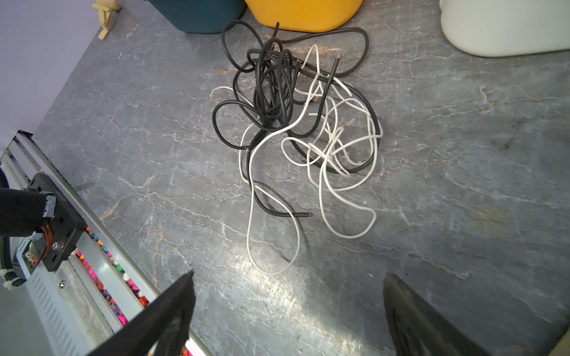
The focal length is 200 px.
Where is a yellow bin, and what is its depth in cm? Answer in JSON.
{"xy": [309, 15], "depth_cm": 20.1}
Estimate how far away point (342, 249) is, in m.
0.160
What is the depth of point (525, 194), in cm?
13.0
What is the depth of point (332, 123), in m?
0.193
